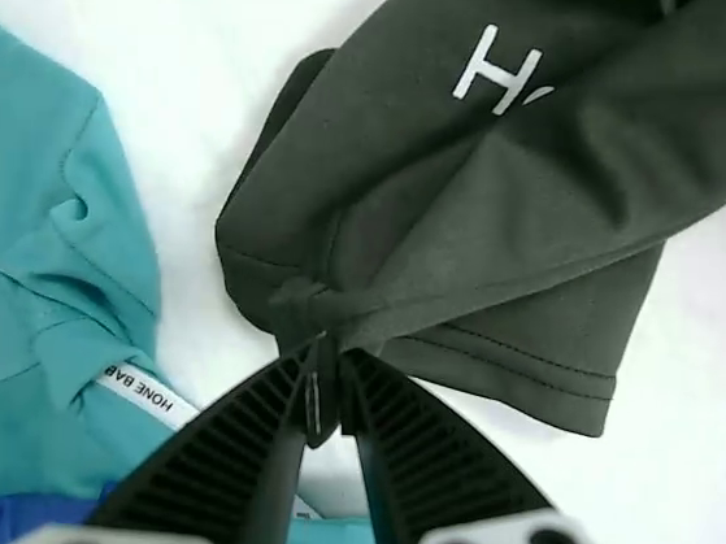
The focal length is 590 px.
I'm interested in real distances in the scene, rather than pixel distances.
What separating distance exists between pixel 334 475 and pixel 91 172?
0.121m

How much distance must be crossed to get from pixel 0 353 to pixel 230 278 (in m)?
0.082

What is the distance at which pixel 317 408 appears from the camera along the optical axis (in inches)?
4.79

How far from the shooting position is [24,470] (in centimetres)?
19.3

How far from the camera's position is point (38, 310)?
0.539 ft

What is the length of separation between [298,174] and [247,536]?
0.318 feet

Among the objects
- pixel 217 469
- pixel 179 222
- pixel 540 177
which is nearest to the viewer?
pixel 217 469

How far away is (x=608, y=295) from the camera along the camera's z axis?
0.153 metres

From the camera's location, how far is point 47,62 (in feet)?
0.537

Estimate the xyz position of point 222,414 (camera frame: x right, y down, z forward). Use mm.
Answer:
(-24, 25, 102)

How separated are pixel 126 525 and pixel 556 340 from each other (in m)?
0.115

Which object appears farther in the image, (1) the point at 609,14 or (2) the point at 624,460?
(2) the point at 624,460

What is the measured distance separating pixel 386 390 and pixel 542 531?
4.0 cm

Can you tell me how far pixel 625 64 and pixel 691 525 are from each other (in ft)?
0.484

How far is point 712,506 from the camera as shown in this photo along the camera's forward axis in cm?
18.8

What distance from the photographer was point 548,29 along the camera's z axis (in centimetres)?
14.3

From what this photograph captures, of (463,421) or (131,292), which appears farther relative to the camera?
(131,292)

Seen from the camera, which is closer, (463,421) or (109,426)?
(463,421)

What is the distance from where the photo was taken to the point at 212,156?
17.2 centimetres

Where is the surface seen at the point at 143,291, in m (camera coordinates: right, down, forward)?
(-0.065, 0.006, 0.173)

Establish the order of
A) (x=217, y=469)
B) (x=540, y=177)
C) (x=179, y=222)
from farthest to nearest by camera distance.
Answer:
(x=179, y=222), (x=540, y=177), (x=217, y=469)

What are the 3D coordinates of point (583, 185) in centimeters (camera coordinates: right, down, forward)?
(4.9, -1.9, 13.3)

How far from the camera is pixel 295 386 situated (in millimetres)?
113
